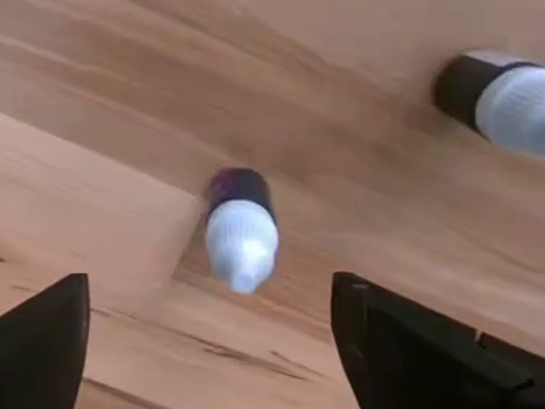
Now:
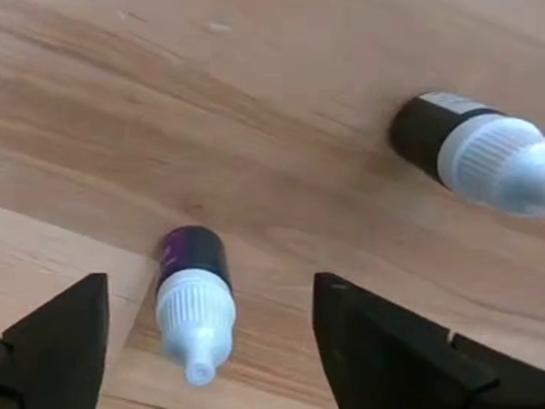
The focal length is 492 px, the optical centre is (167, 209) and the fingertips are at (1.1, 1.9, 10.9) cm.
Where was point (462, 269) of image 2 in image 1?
[496, 226]
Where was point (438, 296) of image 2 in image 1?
[473, 252]
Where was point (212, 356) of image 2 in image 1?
[256, 271]
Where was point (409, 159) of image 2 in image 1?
[452, 115]
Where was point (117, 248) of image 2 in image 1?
[169, 185]
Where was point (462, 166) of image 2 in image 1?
[498, 112]
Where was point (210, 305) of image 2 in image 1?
[256, 229]
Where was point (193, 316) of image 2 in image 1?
[241, 237]
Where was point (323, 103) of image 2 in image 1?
[372, 56]
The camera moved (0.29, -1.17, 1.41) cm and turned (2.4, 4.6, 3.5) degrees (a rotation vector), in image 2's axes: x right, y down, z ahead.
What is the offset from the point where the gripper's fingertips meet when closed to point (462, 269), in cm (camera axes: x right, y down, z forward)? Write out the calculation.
Match in image 1: (496, 226)
Lens distortion: small
Without the rotation = (496, 226) rotated by (-2.4, -4.6, -3.5) degrees = (443, 227)
Disparity in y = 227 - 269 = -42 px
Pixels from centre = 227 - 209 = 18 px
Depth = (focal length × move down - pixels from centre × move ahead) / disparity = (492 × (-1.17) - 18 × 1.41) / (-42) = (-575.64 - 25.38) / (-42) = -601.02 / (-42) = 14.3 cm
Right of the camera = (x - centre x) × depth / focal length = (462 - 167) × 14.3 / 492 = 8.6 cm
Down from the camera = (y - centre y) × depth / focal length = (269 - 209) × 14.3 / 492 = 1.7 cm
From the fingertips = (right, down, depth) - fingertips = (8.6, 1.7, 14.3) - (1.1, 1.9, 10.9) = (7.5, -0.2, 3.4) cm
Between the fingers? no
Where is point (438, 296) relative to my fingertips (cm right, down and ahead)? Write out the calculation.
Match in image 1: (473, 252)
Lens distortion: small
Without the rotation = (473, 252) rotated by (-2.4, -4.6, -3.5) degrees = (424, 254)
Disparity in y = 254 - 296 = -42 px
Pixels from centre = 254 - 209 = 45 px
Depth = (focal length × move down - pixels from centre × move ahead) / disparity = (492 × (-1.17) - 45 × 1.41) / (-42) = (-575.64 - 63.45) / (-42) = -639.09 / (-42) = 15.2 cm
Right of the camera = (x - centre x) × depth / focal length = (438 - 167) × 15.2 / 492 = 8.4 cm
Down from the camera = (y - centre y) × depth / focal length = (296 - 209) × 15.2 / 492 = 2.7 cm
From the fingertips = (right, down, depth) - fingertips = (8.4, 2.7, 15.2) - (1.1, 1.9, 10.9) = (7.3, 0.8, 4.3) cm
Between the fingers? no
